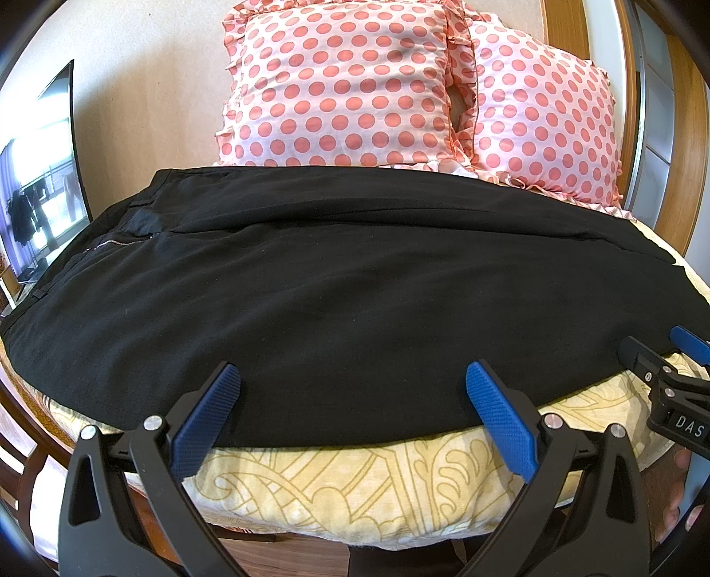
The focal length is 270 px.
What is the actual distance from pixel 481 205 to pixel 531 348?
183mm

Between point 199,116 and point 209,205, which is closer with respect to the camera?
point 209,205

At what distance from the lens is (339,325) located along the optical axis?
0.432ft

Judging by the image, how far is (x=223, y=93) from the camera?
0.436 m

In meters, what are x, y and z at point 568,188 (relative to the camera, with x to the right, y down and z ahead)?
(0.408, -0.194, 0.374)

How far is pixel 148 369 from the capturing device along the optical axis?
0.331 feet

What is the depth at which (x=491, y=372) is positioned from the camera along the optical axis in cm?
9.3

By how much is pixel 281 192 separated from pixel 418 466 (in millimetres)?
270

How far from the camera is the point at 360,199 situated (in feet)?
0.735

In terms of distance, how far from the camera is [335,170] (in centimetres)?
36.8

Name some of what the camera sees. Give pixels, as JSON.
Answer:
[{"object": "small metal zipper", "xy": [116, 242]}]

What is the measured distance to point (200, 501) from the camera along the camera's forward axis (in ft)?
0.209

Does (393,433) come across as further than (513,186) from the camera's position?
No

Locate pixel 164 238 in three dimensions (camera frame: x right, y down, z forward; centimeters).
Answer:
(-17.2, -4.7, 20.0)

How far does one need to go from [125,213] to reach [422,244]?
417 millimetres

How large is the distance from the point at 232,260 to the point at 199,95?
56.9 cm

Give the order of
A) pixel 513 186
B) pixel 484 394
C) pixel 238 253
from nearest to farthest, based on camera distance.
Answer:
pixel 484 394, pixel 238 253, pixel 513 186

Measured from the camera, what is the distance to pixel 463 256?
18.6 cm
